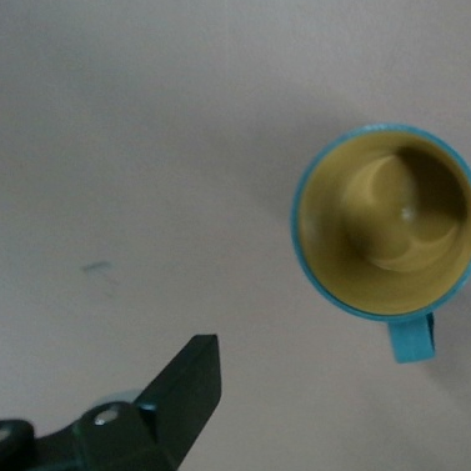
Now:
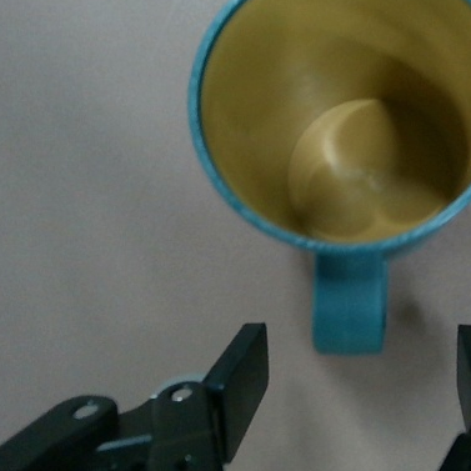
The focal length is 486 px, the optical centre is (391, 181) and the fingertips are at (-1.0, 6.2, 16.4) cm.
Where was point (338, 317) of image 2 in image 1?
[407, 355]
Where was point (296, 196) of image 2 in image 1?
[352, 232]
